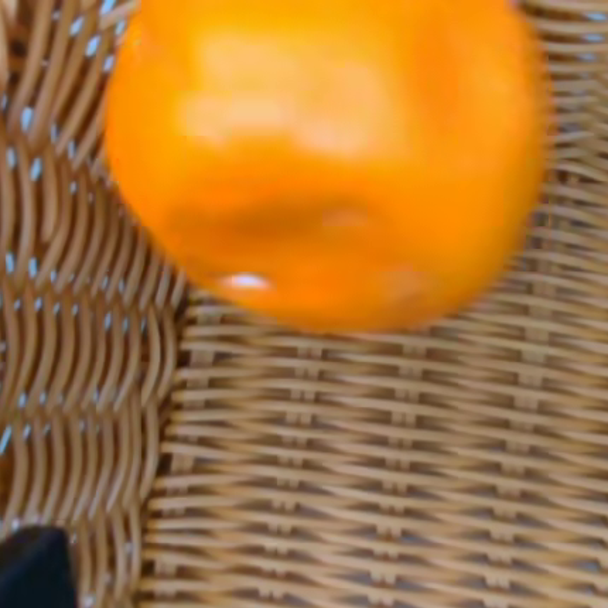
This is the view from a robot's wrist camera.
Quick sanity check: is the tan basket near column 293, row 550 closer than 30 cm to the end effector tips? Write 1 for yes and 0 for no.
1
